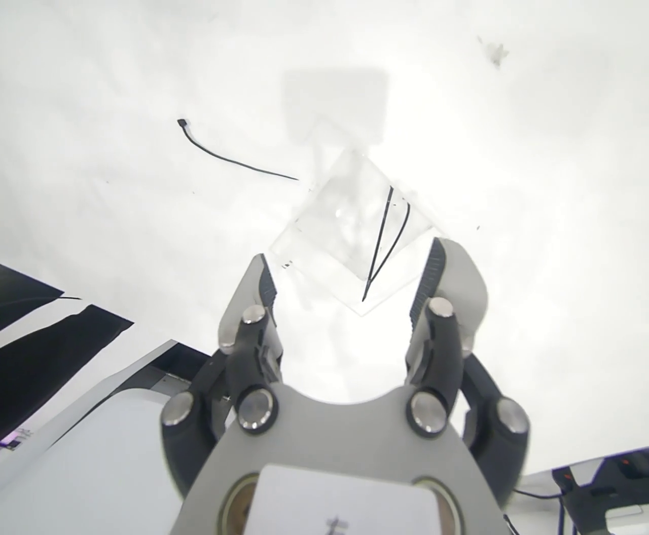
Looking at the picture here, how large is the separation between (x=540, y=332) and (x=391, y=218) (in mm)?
194

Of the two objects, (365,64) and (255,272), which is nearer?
(255,272)

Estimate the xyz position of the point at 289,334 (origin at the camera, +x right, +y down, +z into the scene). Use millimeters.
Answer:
(-66, 102, 272)

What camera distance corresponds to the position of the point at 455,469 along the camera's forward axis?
0.049 meters

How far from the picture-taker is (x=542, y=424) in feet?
0.980

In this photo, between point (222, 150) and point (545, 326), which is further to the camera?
point (545, 326)

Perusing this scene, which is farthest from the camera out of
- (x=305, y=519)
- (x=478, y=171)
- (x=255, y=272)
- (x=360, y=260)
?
(x=360, y=260)

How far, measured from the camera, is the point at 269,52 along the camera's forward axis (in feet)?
0.456

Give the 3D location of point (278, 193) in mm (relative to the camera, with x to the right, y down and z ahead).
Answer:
(-53, -46, 184)

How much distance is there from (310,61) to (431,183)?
0.367 feet

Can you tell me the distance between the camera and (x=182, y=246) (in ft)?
0.731

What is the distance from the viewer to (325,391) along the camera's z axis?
32.4cm

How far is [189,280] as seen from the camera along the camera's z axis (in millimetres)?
245

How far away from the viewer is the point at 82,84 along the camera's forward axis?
0.521 ft

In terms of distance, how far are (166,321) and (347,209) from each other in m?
0.279

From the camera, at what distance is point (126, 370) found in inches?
15.78

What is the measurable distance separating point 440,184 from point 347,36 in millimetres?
108

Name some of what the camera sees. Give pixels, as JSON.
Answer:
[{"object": "clear square plate", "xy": [346, 223]}]
